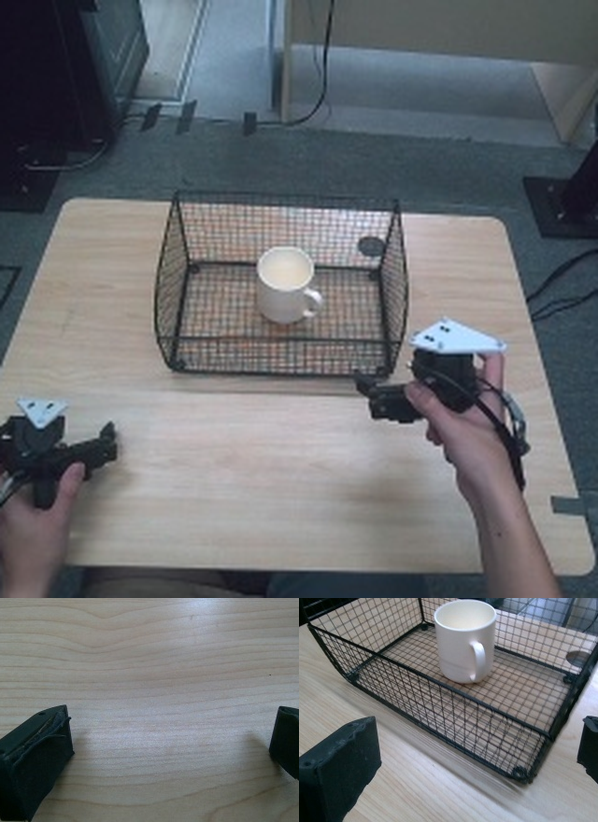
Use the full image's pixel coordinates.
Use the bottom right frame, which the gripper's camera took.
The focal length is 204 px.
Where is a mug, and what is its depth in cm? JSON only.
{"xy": [465, 640], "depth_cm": 24.5}
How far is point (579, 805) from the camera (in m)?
0.205
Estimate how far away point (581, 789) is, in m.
0.214
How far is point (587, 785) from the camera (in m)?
0.216
